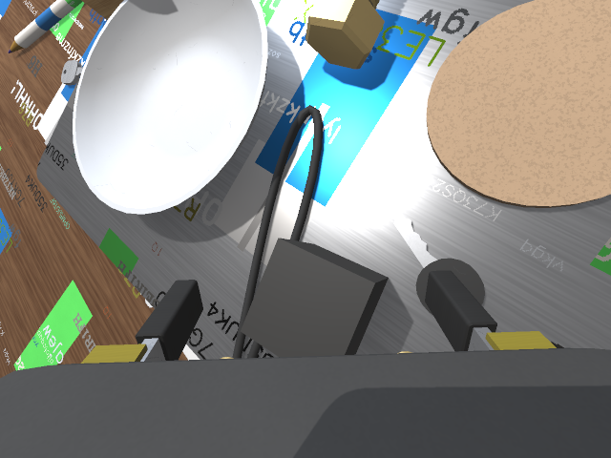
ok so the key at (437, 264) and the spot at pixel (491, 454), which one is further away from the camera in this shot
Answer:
the key at (437, 264)
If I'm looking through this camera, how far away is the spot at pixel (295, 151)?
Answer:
15.7cm
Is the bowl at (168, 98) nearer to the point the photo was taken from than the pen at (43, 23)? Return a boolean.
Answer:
true
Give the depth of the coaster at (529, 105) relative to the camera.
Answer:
11.5cm
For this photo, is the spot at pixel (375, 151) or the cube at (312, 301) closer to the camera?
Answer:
the cube at (312, 301)
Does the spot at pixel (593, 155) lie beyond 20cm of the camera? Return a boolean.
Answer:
false
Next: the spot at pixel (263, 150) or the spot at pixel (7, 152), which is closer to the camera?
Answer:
the spot at pixel (263, 150)
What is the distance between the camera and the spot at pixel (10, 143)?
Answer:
27.8cm
